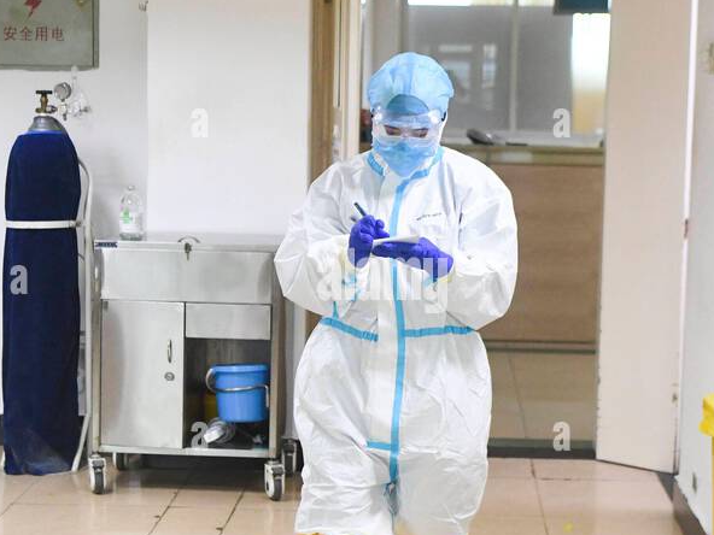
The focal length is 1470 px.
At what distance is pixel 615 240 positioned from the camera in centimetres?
557

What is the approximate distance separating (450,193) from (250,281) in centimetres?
185

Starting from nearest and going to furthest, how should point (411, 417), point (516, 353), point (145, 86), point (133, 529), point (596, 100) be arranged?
point (411, 417), point (133, 529), point (145, 86), point (516, 353), point (596, 100)

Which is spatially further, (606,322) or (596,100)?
(596,100)

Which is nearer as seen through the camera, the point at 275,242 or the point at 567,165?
the point at 275,242

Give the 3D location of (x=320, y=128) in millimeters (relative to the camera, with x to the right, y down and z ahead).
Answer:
(-142, -540, 5731)

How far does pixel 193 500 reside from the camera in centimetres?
518

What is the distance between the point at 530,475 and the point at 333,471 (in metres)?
2.39

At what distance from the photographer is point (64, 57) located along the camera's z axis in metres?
5.84

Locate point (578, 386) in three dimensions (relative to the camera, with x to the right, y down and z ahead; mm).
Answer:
(1090, 585, 7181)

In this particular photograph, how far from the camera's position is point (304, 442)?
3415mm

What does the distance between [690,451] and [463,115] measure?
251 inches

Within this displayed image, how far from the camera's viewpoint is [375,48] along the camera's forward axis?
10515mm

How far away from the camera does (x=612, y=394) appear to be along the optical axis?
564 centimetres

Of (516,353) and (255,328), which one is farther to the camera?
(516,353)

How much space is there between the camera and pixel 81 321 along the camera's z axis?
5.61 meters

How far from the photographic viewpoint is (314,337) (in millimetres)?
3459

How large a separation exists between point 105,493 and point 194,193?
1171 mm

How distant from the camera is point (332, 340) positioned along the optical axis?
11.2 ft

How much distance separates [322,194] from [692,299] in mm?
1851

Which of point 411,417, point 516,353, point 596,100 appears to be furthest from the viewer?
point 596,100

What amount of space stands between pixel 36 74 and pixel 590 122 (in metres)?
5.73

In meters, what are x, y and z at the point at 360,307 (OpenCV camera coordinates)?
(0.01, 0.09, 3.39)
